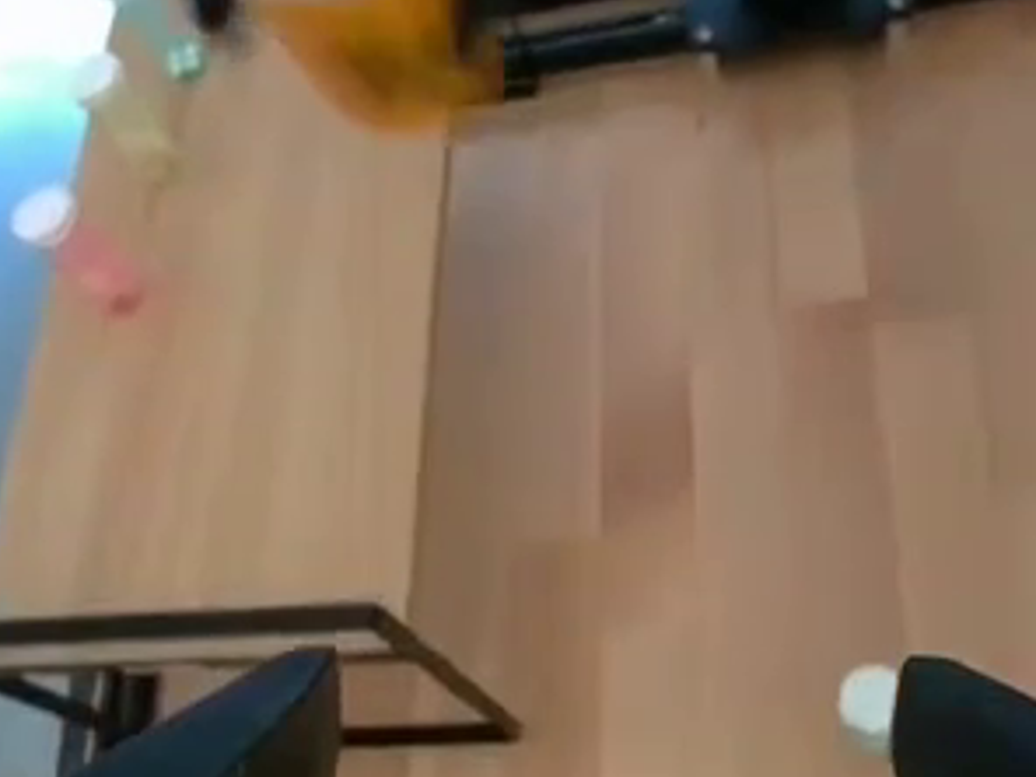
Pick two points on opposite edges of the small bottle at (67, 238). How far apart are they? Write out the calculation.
True size ≈ 6.6 cm
Edges: (26, 197), (135, 306)
Size in pixels = sqrt((135 - 26)^2 + (306 - 197)^2) = 154 px
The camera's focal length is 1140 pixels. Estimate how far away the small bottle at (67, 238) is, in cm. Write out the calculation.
Depth = focal length * true size / size in pixels = 1140 * 6.6 / 154 = 48.9 cm
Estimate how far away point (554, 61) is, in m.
0.703
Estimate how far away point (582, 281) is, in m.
0.640
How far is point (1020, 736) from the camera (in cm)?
8.3
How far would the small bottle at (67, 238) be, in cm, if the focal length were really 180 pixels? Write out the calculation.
Depth = focal length * true size / size in pixels = 180 * 6.6 / 154 = 7.7 cm
